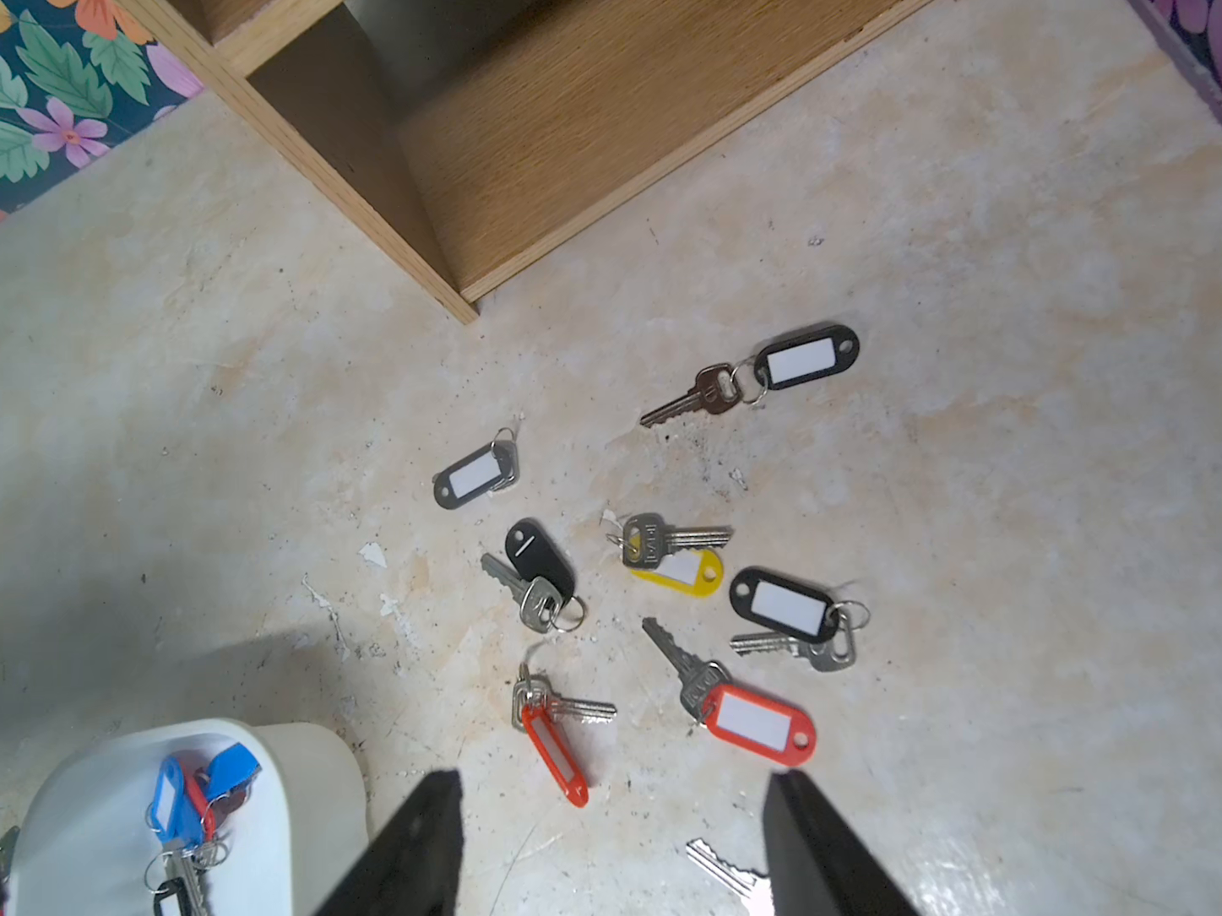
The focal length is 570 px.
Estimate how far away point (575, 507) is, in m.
0.298
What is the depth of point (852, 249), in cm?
28.5
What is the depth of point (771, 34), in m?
0.311
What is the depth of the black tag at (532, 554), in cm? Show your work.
True span ≈ 4.7 cm
Endpoints: (513, 528), (567, 601)
Span in pixels = √((567 − 513)² + (601 − 528)²) = 91 px
Distance from the camera = focal length × true span / span in pixels = 570 × 4.7 / 91 = 29.4 cm
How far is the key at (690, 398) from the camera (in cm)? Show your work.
True span ≈ 5.1 cm
Endpoints: (640, 418), (735, 382)
Span in pixels = √((735 − 640)² + (418 − 382)²) = 102 px
Distance from the camera = focal length × true span / span in pixels = 570 × 5.1 / 102 = 28.5 cm
